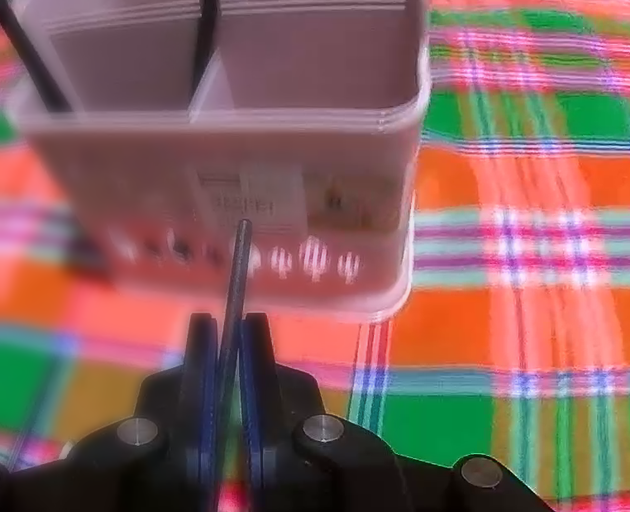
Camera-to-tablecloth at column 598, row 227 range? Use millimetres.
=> 230 millimetres
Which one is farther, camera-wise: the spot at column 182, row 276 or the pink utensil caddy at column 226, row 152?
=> The spot at column 182, row 276
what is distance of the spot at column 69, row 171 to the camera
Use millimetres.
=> 170 millimetres
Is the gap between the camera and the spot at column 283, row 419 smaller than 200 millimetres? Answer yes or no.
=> Yes
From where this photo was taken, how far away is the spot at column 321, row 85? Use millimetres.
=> 174 millimetres
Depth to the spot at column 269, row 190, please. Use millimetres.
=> 164 millimetres
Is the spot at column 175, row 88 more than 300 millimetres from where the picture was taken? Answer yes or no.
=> No
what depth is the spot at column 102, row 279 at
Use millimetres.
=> 241 millimetres
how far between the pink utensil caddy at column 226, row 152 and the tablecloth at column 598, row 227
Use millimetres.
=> 191 millimetres
